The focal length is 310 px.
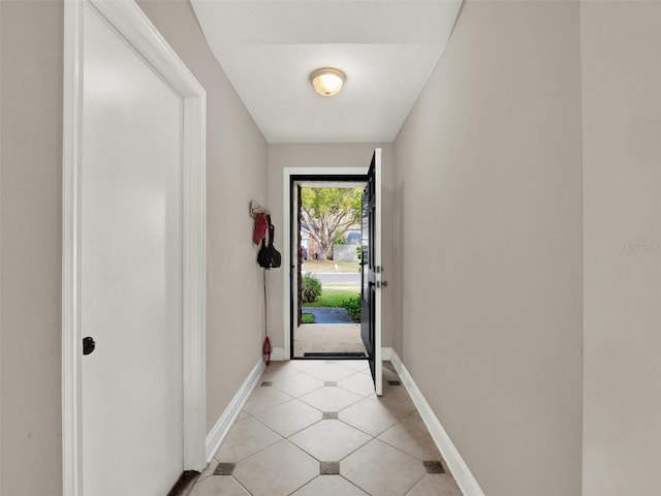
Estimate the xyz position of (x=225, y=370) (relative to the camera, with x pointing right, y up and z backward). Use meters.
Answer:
(-0.70, -0.81, -2.07)

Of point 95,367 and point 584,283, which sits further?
point 95,367

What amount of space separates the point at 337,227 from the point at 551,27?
1080 centimetres

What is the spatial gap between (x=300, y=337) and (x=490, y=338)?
3.28 m

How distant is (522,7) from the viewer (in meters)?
1.07

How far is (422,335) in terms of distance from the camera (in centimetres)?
229

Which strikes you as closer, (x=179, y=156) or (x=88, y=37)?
(x=88, y=37)

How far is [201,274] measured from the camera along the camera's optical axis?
1.64 metres

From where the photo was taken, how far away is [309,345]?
12.8 feet

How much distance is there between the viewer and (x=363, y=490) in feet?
5.08

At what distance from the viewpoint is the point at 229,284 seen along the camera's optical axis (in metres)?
2.16

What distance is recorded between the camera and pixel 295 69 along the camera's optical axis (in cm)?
208

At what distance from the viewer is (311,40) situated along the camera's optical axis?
1.69 meters

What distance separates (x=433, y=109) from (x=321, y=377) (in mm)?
2398

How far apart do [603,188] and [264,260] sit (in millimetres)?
2568

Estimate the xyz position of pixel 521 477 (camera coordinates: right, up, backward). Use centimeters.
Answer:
(67, -81, -110)

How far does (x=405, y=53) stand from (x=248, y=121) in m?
1.40

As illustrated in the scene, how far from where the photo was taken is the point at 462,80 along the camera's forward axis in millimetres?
1586

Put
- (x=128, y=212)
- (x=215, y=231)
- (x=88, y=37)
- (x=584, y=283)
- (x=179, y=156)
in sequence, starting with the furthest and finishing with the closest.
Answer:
(x=215, y=231), (x=179, y=156), (x=128, y=212), (x=88, y=37), (x=584, y=283)

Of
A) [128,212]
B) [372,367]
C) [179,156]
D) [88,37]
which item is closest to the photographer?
[88,37]

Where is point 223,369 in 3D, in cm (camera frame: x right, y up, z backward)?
(-70, -79, -203)

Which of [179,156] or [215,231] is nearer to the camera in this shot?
[179,156]

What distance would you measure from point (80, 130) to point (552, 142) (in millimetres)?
1349
